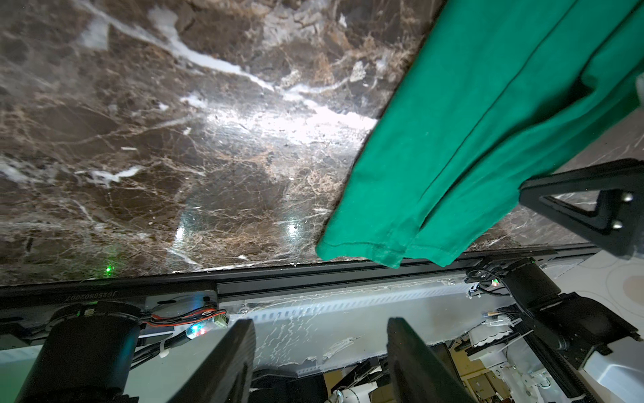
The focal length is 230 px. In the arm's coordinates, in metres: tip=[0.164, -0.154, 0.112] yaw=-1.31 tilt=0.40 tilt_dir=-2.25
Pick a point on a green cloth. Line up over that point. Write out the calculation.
Green cloth: pixel (517, 84)
Spot straight below the gripper: (285, 170)
Gap right in the image ≈ 0.169 m
Gap up in the image ≈ 0.044 m
Image right, in the arm's axes = (cos(yaw), sin(yaw)) = (cos(-1.31), sin(-1.31)) = (0.258, -0.966)
Image up, in the arm's axes = (-sin(yaw), cos(yaw)) = (0.966, 0.258)
Move = gap right × image right + gap up × image up = 0.169 × (0.258, -0.966) + 0.044 × (0.966, 0.258) = (0.086, -0.152) m
Goal = tip + move = (0.164, -0.154) + (0.086, -0.152) = (0.250, -0.306) m
Length of the move = √(0.086² + (-0.152)²) = 0.175 m
Lined up before moving (within 0.02 m)? 0.175 ≥ 0.02, so no
